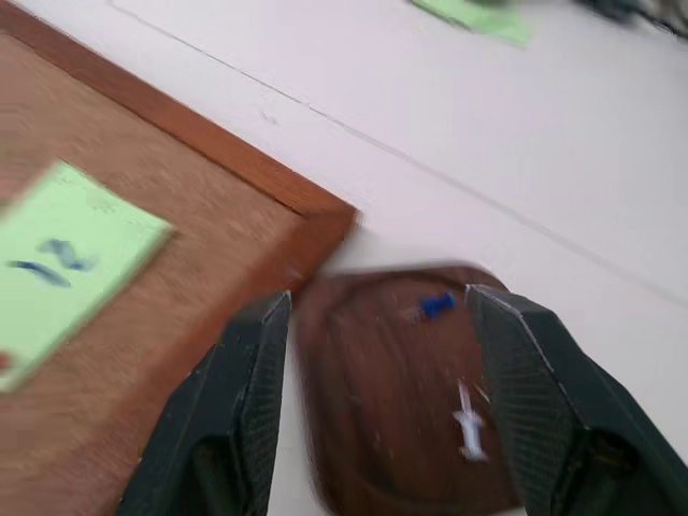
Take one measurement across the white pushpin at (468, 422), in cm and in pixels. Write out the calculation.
Actual size ≈ 2.4 cm
Edge pixels: (460, 386), (477, 460)
Size in the image = √((477 - 460)² + (460 - 386)²) = 76 px
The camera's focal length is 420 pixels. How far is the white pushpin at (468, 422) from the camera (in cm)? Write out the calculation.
Distance from the camera = focal length × actual size / size in the image = 420 × 2.4 / 76 = 13.3 cm
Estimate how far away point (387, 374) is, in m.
0.149
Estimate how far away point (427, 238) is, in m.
0.199
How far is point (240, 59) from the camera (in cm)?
25.3
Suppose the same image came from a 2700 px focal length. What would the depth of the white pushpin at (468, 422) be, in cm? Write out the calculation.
Distance from the camera = focal length × actual size / size in the image = 2700 × 2.4 / 76 = 85.3 cm
